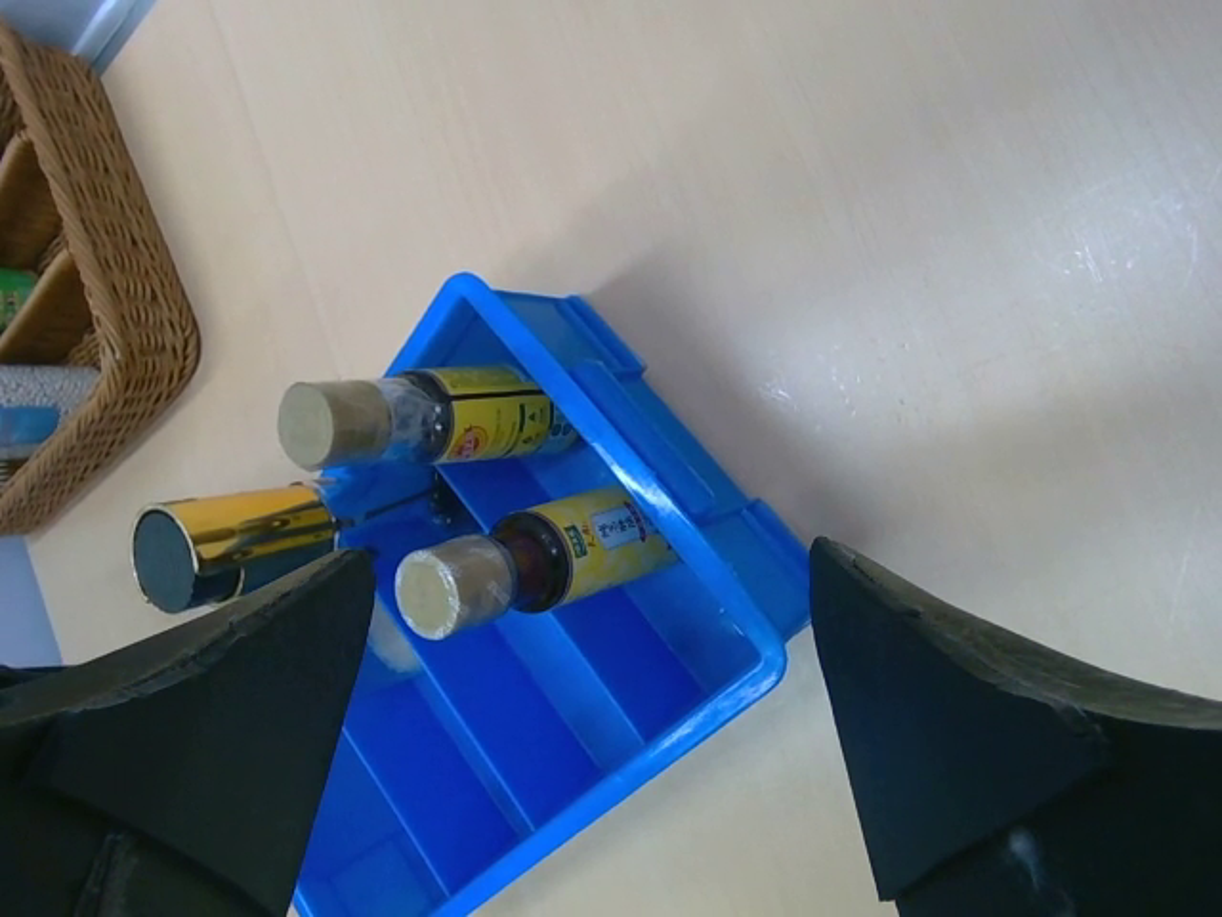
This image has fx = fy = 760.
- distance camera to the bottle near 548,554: 26.0 centimetres
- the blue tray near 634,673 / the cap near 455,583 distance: 14.1 centimetres
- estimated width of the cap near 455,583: 3.6 centimetres
